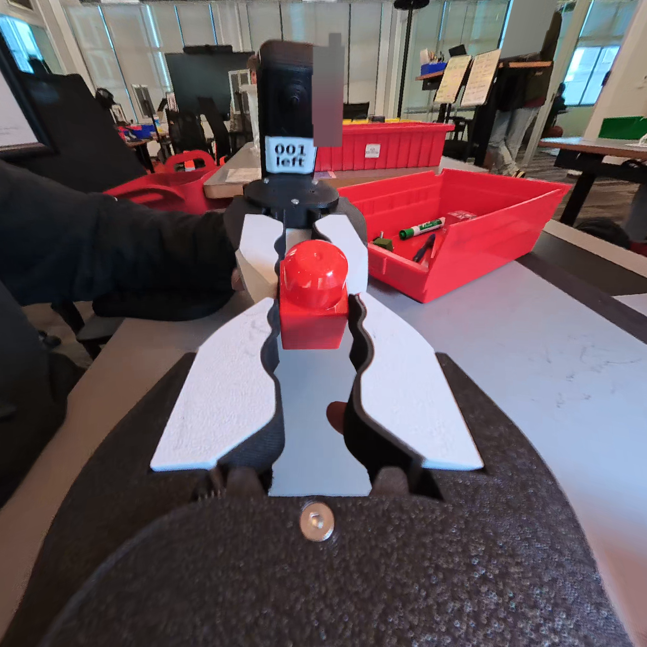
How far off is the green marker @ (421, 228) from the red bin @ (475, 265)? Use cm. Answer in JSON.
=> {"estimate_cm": 18.5}
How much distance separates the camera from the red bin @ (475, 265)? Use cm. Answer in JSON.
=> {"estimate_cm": 37.9}
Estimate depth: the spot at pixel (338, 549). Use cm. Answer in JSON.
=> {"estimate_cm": 4.7}
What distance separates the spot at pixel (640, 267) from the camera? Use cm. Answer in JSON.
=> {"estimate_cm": 43.3}
